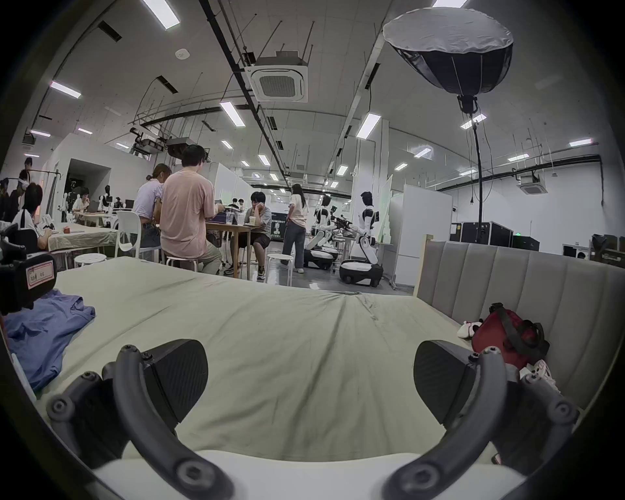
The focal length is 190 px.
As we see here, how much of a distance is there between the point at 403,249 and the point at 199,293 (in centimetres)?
295.5

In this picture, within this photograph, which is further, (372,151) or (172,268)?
(372,151)

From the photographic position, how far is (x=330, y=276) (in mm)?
3296

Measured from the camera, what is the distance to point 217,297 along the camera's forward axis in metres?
0.65

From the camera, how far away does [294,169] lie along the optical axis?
27.296ft

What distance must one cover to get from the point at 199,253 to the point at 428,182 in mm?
9087

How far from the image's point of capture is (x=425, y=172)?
7.06 meters

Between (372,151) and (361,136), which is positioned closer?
(361,136)

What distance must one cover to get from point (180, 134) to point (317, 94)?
5.53 meters

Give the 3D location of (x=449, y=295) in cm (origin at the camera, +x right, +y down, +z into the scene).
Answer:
(63.4, 21.1, 69.2)

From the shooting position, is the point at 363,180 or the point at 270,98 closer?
the point at 270,98

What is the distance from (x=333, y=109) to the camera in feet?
16.35

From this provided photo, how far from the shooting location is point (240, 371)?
31.2 cm

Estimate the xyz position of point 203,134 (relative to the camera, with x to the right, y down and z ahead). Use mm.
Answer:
(-4560, -4857, 5893)

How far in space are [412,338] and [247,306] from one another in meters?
0.58

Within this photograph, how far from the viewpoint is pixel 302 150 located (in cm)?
761.6

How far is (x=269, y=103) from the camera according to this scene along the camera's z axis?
4.84 m

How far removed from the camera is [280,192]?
8.06 m

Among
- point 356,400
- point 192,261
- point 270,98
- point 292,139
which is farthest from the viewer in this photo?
point 292,139

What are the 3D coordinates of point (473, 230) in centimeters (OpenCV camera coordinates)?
(340.3, -42.3, 293.0)

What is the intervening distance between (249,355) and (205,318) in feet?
0.70

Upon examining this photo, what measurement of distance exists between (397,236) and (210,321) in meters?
3.08

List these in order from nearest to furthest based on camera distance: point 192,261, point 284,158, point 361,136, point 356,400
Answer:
1. point 356,400
2. point 192,261
3. point 361,136
4. point 284,158
